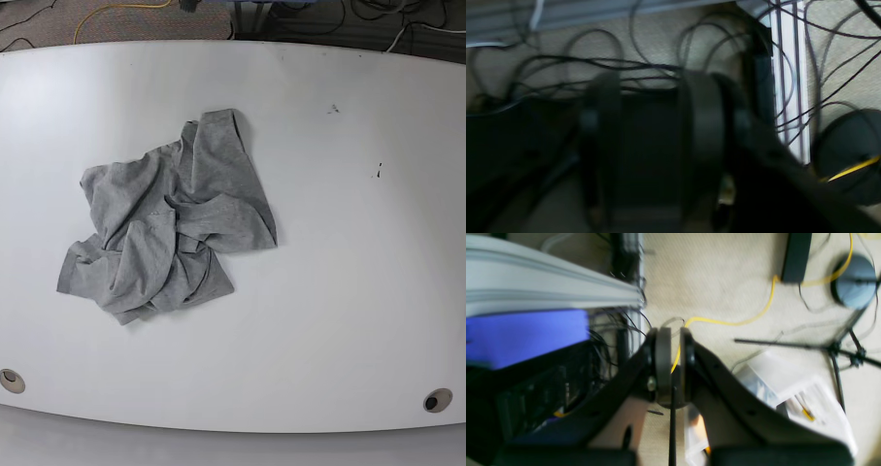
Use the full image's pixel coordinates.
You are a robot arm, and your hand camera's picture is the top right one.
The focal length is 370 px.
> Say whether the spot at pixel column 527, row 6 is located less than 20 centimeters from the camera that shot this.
No.
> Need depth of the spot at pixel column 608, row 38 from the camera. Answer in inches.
I'd say 16.1 inches.
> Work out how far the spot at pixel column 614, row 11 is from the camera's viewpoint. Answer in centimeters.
Around 40.3 centimeters.
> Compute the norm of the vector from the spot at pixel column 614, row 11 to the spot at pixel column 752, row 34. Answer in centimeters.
Roughly 15.1 centimeters.
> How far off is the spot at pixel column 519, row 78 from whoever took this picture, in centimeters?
It's about 42.0 centimeters away.
